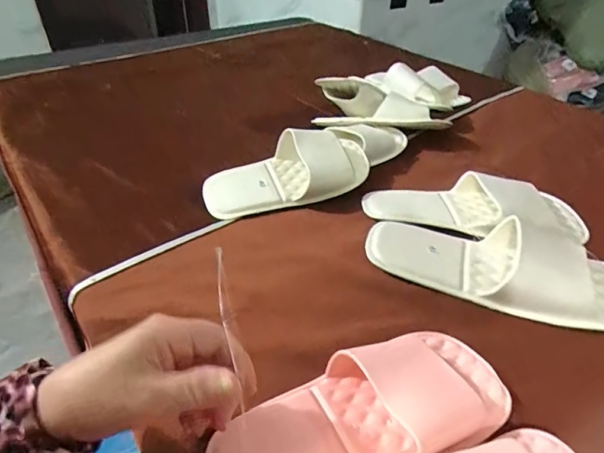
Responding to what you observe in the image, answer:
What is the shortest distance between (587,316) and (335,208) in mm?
301

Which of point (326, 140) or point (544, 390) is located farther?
point (326, 140)

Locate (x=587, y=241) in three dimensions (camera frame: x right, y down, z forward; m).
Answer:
(0.349, 0.018, 0.508)

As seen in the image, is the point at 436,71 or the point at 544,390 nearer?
the point at 544,390

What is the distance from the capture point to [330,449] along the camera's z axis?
0.294m

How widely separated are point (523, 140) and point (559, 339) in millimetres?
383

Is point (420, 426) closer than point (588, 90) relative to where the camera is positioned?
Yes

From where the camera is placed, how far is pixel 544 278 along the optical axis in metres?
0.416

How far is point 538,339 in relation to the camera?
395mm

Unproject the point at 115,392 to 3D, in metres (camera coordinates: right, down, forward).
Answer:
(-0.104, 0.093, 0.231)

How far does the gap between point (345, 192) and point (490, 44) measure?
2130 mm

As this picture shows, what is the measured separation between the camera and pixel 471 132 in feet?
2.511

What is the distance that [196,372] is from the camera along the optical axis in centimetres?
24.8

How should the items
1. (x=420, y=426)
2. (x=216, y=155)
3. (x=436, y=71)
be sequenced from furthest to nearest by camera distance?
(x=216, y=155), (x=436, y=71), (x=420, y=426)

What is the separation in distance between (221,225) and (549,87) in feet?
6.984

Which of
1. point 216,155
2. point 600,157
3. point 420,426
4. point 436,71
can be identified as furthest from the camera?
point 216,155

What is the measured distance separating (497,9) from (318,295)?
2259 mm

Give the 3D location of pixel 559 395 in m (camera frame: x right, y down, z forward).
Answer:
(0.220, 0.145, 0.355)

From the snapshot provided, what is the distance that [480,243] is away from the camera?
48.6 centimetres

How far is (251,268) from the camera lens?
0.453 metres

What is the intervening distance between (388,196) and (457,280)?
6.49 inches

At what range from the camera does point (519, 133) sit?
0.681 metres

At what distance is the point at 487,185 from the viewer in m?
0.528
